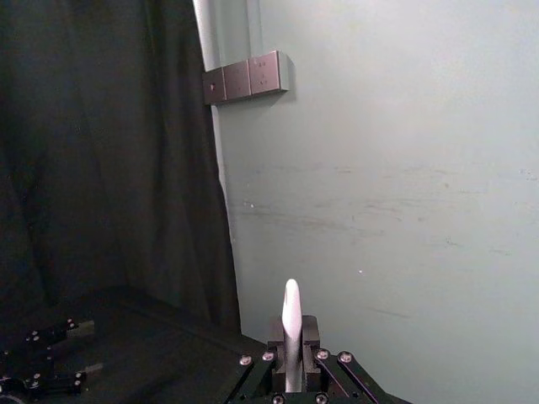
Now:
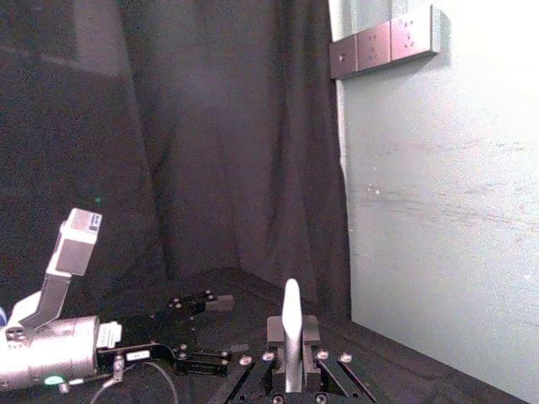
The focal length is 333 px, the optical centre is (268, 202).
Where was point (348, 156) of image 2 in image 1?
[226, 174]
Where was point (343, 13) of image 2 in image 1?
[212, 46]
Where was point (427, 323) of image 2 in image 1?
hidden
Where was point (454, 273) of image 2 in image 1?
[313, 272]
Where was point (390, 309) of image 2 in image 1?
[269, 308]
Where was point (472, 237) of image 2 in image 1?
[322, 243]
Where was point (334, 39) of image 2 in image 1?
[206, 70]
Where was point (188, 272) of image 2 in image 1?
[71, 296]
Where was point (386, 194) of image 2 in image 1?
[258, 208]
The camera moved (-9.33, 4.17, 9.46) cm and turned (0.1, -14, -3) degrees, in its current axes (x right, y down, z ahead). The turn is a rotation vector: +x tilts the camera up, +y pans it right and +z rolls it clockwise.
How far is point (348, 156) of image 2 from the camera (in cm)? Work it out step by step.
Same point in image 1: (226, 174)
Lens distortion: small
With the camera's turn undone = (226, 174) rotated by (-0.1, 14, 3) degrees = (309, 175)
Shift in x = 309 - 348 = -39 px
Pixels from centre = 309 - 268 = 41 px
Depth = (focal length · move right - pixels from centre · move ahead) / shift = (333 · (-9.33) - 41 · 9.46) / (-39) = (-3106.89 - 387.86) / (-39) = -3494.75 / (-39) = 89.6 cm
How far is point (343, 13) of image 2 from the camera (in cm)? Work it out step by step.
Same point in image 1: (212, 46)
Lens distortion: small
With the camera's turn undone = (212, 46) rotated by (-0.1, 14, 3) degrees = (302, 47)
Shift in x = 302 - 343 = -41 px
Pixels from centre = 302 - 268 = 34 px
Depth = (focal length · move right - pixels from centre · move ahead) / shift = (333 · (-9.33) - 34 · 9.46) / (-41) = (-3106.89 - 321.64) / (-41) = -3428.53 / (-41) = 83.6 cm
